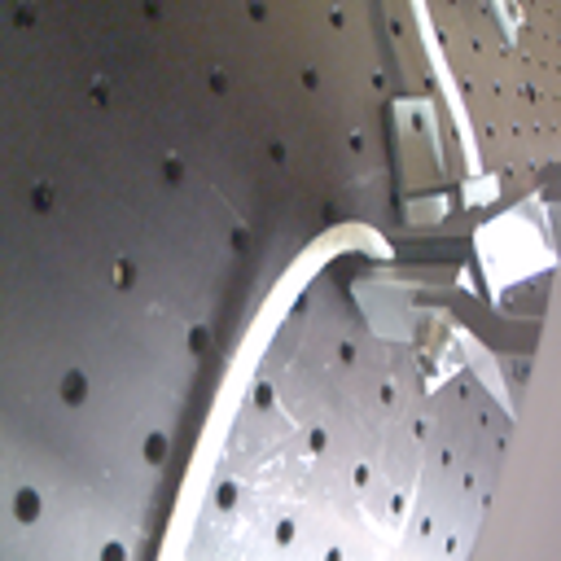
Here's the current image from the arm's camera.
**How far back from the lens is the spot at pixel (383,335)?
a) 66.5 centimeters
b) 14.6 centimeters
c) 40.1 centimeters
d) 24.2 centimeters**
b

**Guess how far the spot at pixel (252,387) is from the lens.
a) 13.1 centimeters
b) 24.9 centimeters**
a

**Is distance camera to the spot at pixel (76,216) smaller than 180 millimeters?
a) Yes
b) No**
a

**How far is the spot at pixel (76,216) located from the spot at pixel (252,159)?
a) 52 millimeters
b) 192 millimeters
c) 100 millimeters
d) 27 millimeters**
a

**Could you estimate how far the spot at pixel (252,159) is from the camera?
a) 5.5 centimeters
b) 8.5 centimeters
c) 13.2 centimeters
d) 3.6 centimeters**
c

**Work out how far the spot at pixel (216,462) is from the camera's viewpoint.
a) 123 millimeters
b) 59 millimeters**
a

